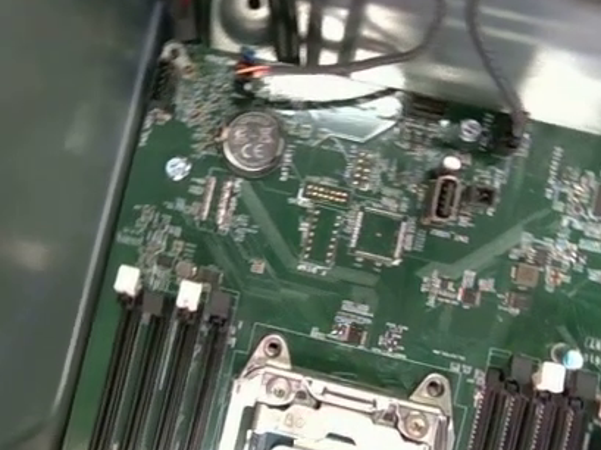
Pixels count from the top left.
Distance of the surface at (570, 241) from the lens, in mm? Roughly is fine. 199 mm.
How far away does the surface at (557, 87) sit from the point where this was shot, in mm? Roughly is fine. 216 mm.
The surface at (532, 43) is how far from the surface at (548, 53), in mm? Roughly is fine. 7 mm.
